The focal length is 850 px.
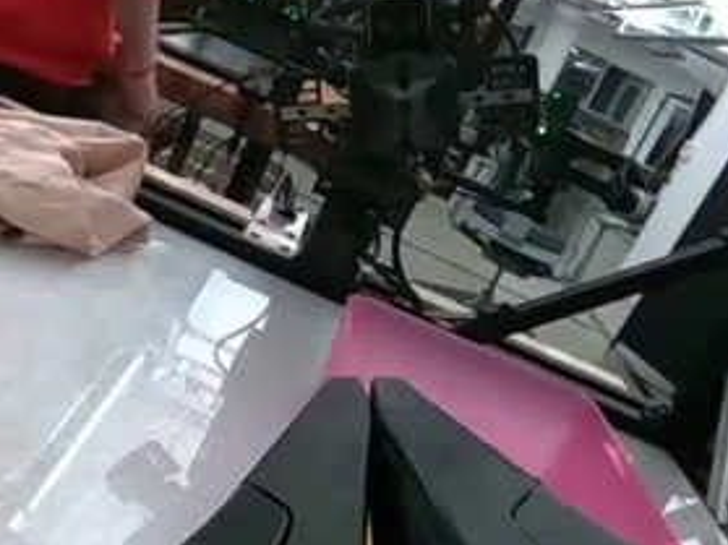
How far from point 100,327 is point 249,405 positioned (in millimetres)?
106

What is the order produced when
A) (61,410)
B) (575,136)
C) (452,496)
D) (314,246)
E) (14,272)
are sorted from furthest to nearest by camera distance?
(575,136), (314,246), (14,272), (61,410), (452,496)

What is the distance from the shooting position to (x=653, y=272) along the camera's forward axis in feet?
2.491

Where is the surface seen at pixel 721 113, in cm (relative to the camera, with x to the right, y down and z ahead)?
(176.9, -79.3, 435.7)

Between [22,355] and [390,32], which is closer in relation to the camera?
[22,355]

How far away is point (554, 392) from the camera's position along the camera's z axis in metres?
0.601

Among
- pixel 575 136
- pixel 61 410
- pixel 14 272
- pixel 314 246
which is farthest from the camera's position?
pixel 575 136

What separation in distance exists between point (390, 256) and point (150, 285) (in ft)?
0.846

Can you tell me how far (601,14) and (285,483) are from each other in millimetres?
4888

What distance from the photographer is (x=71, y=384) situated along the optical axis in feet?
1.472

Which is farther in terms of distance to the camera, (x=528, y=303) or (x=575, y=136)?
(x=575, y=136)

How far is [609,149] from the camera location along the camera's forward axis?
5.892ft

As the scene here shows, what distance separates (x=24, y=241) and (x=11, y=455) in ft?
0.811

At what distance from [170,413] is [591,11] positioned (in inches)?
180.05

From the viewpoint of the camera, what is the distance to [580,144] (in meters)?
1.862

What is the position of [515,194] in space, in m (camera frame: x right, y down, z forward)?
(0.345, -0.181, 1.998)

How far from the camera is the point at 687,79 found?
4.543 metres

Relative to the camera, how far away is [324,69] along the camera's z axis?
0.630 metres

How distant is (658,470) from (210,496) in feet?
1.528

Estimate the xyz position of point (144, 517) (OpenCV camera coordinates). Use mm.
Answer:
(-100, 112, 378)

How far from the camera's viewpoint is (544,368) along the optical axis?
81.8 cm

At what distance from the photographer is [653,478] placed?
715mm

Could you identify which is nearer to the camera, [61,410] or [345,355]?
[61,410]
